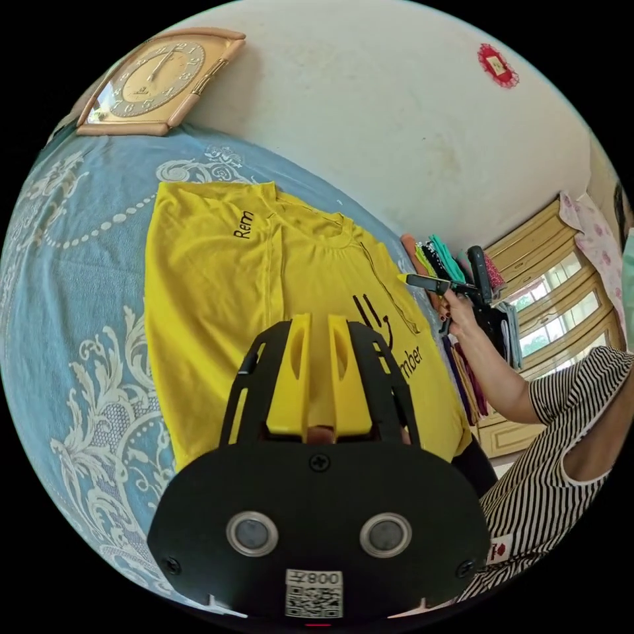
### Estimate the distance from the camera to point (x=351, y=301).
Depth: 43.5 centimetres.

### What's the camera's distance to point (x=172, y=274)?
18.8 centimetres from the camera.

### Determine whether point (x=205, y=327) is positioned at a distance of less than 10 centimetres from the camera.
no

### Tell me how far into the scene point (x=411, y=300) sits, measured from the camera.
Around 70.9 centimetres.

### How far do you reckon point (x=231, y=316) is from point (x=411, y=300)?
That's roughly 69.3 centimetres.

### Which one's further back, point (x=164, y=244) or point (x=375, y=205)?
That would be point (x=375, y=205).

